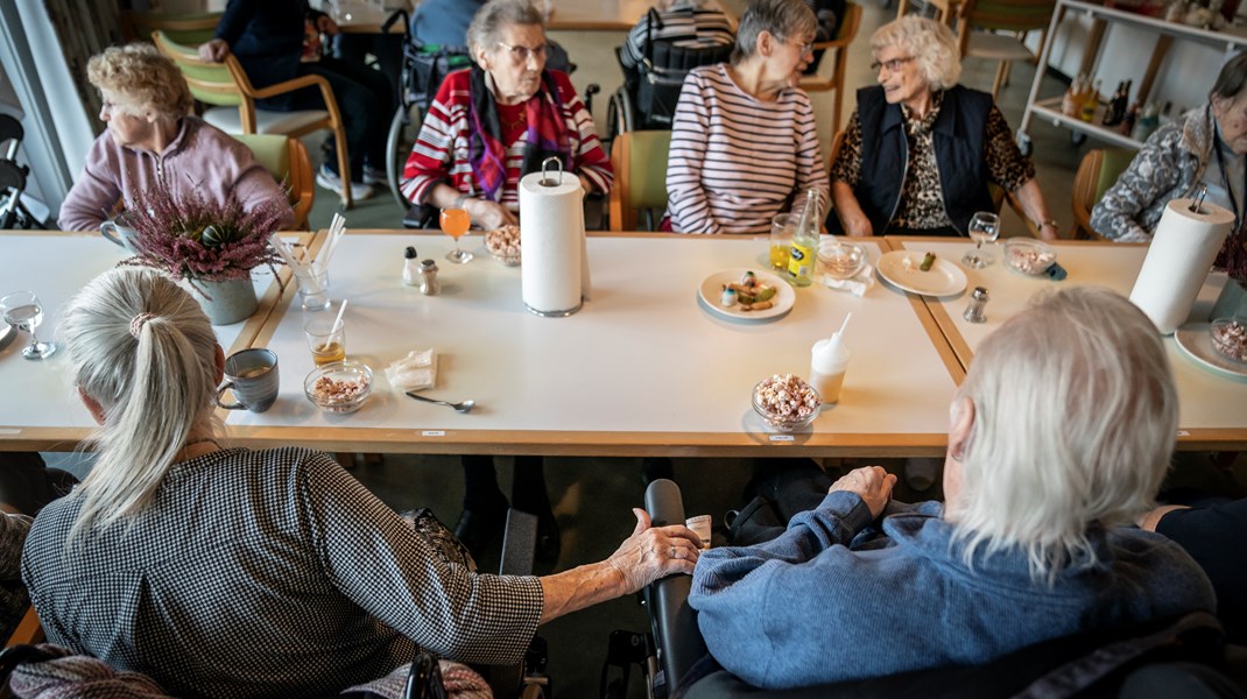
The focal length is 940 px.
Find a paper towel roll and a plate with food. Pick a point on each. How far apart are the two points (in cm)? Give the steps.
Paper towel roll: pixel (552, 244), depth ≈ 182.1 cm
Plate with food: pixel (747, 294), depth ≈ 193.4 cm
Gap across the image ≈ 40.3 cm
Depth gap = 193.4 - 182.1 = 11.3 cm
Distance = √(gap across the image² + depth gap²) = √(40.3² + 11.3²) = 41.9 cm
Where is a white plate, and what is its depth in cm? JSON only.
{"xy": [918, 279], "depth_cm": 204.9}
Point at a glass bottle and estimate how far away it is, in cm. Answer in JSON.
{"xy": [805, 244], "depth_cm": 199.0}
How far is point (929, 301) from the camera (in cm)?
198.3
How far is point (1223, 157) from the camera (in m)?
2.425
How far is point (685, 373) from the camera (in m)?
1.743
